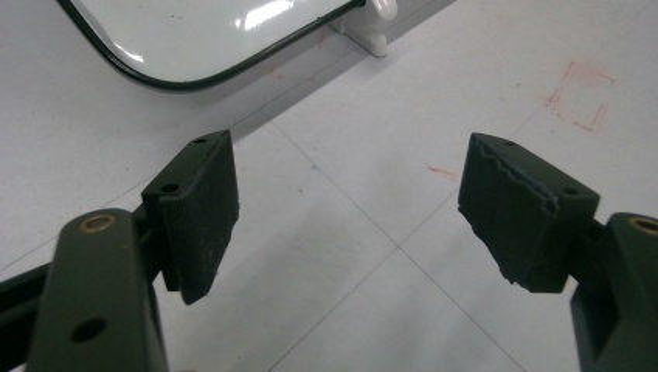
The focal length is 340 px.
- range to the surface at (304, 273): 12.8cm
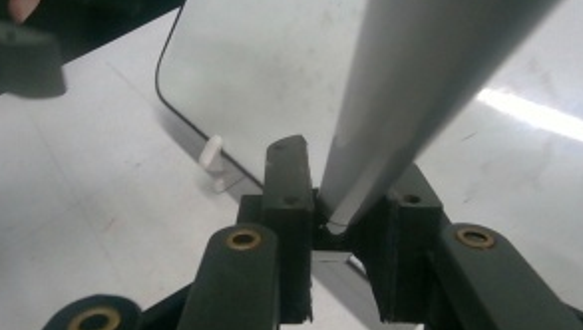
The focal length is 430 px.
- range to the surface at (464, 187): 16.7cm
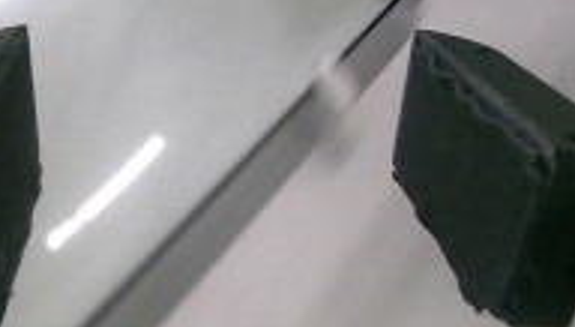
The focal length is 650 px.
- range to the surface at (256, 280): 24.4cm
